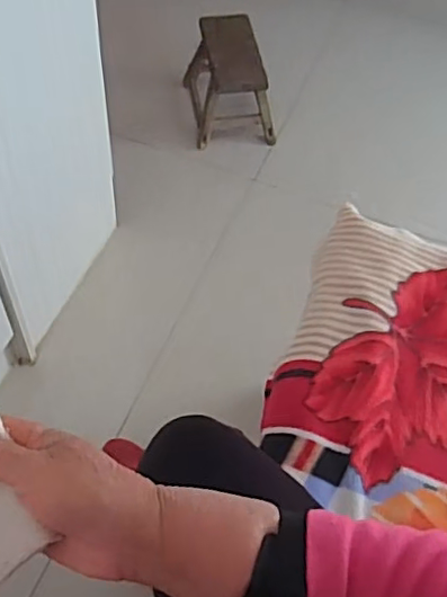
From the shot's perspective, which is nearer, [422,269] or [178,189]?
[422,269]

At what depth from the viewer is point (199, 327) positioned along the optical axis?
4.238ft

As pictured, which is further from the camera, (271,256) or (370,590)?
(271,256)

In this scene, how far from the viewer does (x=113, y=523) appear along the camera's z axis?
1.162ft

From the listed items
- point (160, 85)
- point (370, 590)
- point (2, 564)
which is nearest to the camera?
point (370, 590)

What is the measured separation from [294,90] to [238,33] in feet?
0.696

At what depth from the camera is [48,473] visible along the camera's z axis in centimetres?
36.2

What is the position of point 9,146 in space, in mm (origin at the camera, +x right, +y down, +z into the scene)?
(-294, -205, 935)

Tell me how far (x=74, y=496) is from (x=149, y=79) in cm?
155.6

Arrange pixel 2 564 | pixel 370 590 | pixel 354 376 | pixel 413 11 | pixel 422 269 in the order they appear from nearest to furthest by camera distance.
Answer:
pixel 370 590 → pixel 2 564 → pixel 354 376 → pixel 422 269 → pixel 413 11

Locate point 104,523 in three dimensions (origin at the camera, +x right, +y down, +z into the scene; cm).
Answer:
(-6.5, 12.2, 35.4)

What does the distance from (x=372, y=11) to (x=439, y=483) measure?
169.3 cm

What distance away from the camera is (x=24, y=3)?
867 millimetres

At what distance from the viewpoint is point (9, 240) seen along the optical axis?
1.014 m

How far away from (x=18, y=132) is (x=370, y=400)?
60.0cm

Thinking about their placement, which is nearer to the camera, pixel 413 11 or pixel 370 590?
pixel 370 590

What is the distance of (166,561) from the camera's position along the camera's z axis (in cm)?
35.4

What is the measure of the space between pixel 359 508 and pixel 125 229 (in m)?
0.934

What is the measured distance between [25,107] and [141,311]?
545 mm

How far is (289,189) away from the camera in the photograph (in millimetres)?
1597

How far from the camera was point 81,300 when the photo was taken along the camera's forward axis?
1.398 m

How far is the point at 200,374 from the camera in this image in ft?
4.061

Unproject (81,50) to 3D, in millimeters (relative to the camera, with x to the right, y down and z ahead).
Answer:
(-217, -374, 1049)
